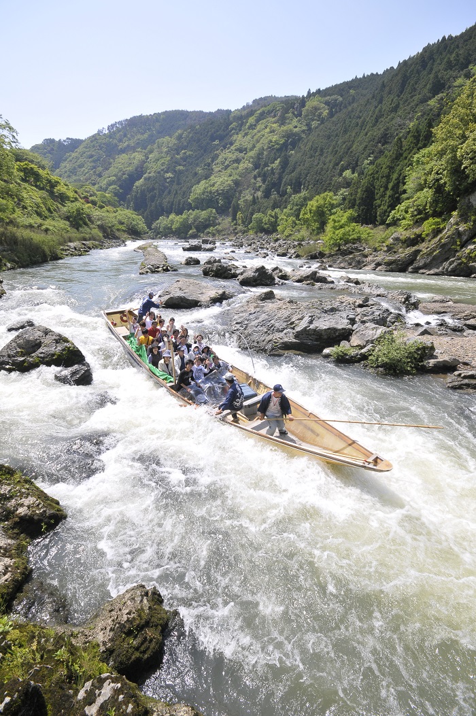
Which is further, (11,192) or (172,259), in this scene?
(172,259)

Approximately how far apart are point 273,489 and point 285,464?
0.77 meters

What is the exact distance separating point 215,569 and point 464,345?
12.6 m

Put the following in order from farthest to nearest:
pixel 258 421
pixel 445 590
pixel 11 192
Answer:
1. pixel 11 192
2. pixel 258 421
3. pixel 445 590

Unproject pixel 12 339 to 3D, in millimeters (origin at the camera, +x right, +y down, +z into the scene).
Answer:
(-8337, -679, 13156)

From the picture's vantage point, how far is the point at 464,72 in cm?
7281

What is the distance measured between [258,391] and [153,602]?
6.60m

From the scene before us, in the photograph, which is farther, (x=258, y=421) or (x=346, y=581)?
(x=258, y=421)

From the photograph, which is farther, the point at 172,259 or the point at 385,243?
the point at 172,259

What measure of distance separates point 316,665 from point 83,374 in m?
10.4

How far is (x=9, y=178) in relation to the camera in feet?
107

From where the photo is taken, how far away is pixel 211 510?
275 inches

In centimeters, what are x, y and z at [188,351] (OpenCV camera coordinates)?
(-167, -21, 1202)

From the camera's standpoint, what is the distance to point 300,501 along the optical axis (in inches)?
283

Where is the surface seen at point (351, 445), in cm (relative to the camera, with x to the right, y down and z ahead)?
(245, 187, 766)

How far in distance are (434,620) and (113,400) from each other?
31.0 feet

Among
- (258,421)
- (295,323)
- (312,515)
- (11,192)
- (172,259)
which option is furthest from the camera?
(172,259)

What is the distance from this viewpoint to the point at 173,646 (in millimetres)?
4648

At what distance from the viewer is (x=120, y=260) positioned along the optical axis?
1670 inches

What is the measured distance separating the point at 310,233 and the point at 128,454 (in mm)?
62548

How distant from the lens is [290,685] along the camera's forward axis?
4.30 metres

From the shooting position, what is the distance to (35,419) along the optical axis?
32.2 feet

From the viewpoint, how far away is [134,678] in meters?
4.15
